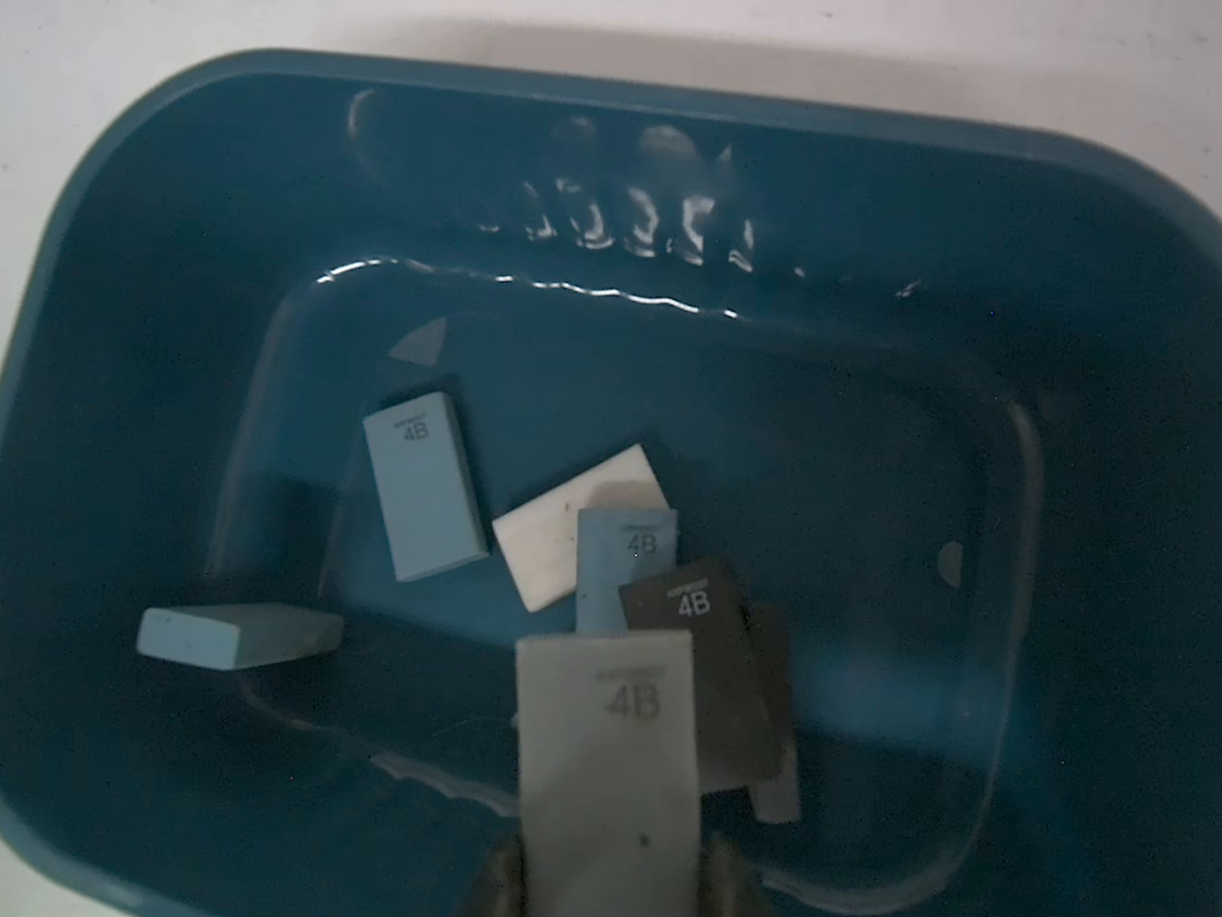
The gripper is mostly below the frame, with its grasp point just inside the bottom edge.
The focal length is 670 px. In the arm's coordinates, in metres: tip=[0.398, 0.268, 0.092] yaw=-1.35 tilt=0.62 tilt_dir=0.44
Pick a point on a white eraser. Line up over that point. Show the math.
White eraser: pixel (607, 699)
Spot straight below the gripper: (607, 875)
Gap right in the image ~ 0.001 m
Gap up in the image ~ 0.023 m
Image right, in the arm's axes = (cos(yaw), sin(yaw)) = (cos(-1.35), sin(-1.35)) = (0.219, -0.976)
Image up, in the arm's axes = (-sin(yaw), cos(yaw)) = (0.976, 0.219)
Move = gap right * image right + gap up * image up = 0.001 * (0.219, -0.976) + 0.023 * (0.976, 0.219) = (0.023, 0.004) m
Goal = tip + move = (0.398, 0.268) + (0.023, 0.004) = (0.421, 0.272) m
Distance to move = sqrt(0.023**2 + 0.004**2) = 0.023 m
Lined up before the move (within 0.02 m)? 0.023 >= 0.02, so no
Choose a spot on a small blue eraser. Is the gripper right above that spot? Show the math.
Small blue eraser: pixel (415, 446)
Spot straight below the gripper: (607, 875)
Gap right in the image ~ -0.065 m
Gap up in the image ~ 0.075 m
Image right, in the arm's axes = (cos(yaw), sin(yaw)) = (cos(-1.35), sin(-1.35)) = (0.219, -0.976)
Image up, in the arm's axes = (-sin(yaw), cos(yaw)) = (0.976, 0.219)
Move = gap right * image right + gap up * image up = -0.065 * (0.219, -0.976) + 0.075 * (0.976, 0.219) = (0.059, 0.080) m
Goal = tip + move = (0.398, 0.268) + (0.059, 0.080) = (0.457, 0.348) m
Distance to move = sqrt(0.059**2 + 0.080**2) = 0.099 m
Lined up (within 0.02 m)? 0.099 >= 0.02, so no
